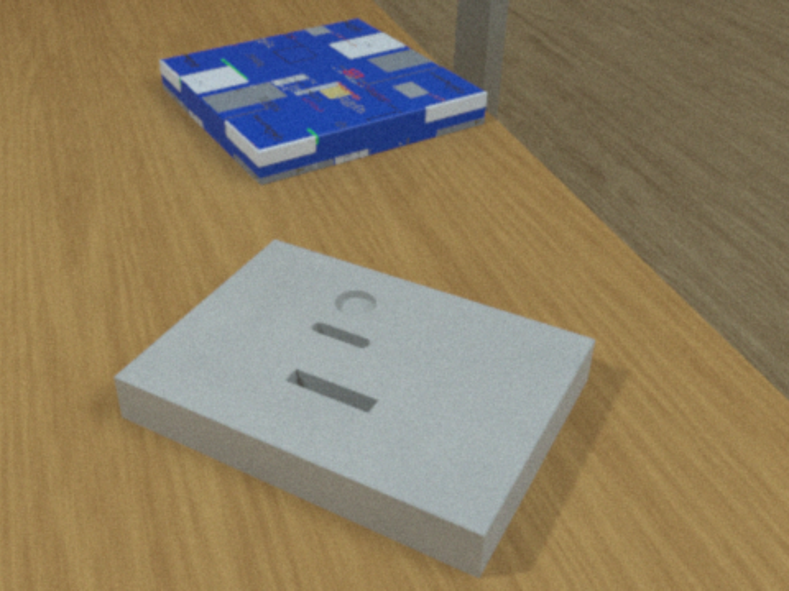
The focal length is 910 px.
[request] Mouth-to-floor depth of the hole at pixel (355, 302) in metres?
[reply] About 0.004 m
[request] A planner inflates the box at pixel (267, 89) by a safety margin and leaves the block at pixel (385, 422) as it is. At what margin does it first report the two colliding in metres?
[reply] About 0.095 m
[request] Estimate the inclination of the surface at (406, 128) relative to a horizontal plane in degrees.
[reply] About 90°
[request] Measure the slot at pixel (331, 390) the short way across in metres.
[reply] About 0.008 m
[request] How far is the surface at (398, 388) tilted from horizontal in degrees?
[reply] About 0°
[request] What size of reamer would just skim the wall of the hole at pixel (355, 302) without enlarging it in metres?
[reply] About 0.019 m
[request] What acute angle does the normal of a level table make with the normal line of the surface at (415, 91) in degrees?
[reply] About 0°
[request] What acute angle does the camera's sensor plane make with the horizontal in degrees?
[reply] About 54°
